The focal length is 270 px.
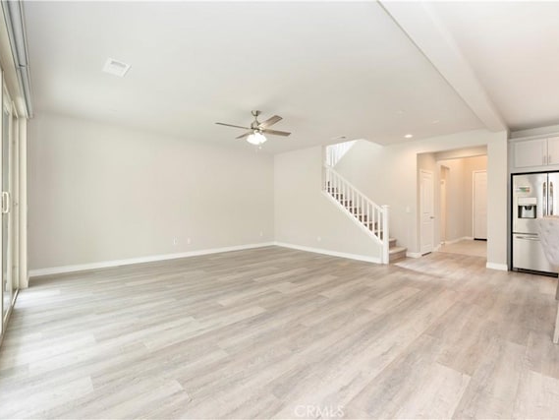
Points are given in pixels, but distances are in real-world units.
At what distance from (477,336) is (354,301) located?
131 centimetres

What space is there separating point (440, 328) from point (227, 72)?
360cm

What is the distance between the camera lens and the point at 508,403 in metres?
1.66

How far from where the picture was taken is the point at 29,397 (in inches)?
71.6

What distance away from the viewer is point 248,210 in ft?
25.1

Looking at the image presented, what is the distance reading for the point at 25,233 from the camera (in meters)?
4.11

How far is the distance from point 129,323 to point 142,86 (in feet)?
9.40

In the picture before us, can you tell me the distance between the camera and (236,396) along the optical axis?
178 cm

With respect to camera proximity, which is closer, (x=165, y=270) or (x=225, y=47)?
(x=225, y=47)

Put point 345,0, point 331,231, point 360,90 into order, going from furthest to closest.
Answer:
1. point 331,231
2. point 360,90
3. point 345,0

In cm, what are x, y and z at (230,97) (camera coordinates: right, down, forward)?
(-69, -159, 389)

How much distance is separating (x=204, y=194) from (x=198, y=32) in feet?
15.1

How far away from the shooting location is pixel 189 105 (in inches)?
167

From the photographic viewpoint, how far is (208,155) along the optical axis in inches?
267

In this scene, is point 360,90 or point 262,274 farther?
point 262,274

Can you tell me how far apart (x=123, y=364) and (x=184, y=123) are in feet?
13.7

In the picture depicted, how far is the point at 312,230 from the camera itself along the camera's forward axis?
7158 mm

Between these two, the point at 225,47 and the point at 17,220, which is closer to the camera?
the point at 225,47

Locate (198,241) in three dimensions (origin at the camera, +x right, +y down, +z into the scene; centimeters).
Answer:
(-194, 76, 666)

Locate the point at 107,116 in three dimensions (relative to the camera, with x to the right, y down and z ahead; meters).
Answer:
(-3.02, -1.64, 4.90)

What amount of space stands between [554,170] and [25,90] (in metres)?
7.97

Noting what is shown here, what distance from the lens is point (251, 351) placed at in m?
2.31

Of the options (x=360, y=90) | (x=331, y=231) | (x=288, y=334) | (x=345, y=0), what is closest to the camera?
(x=345, y=0)
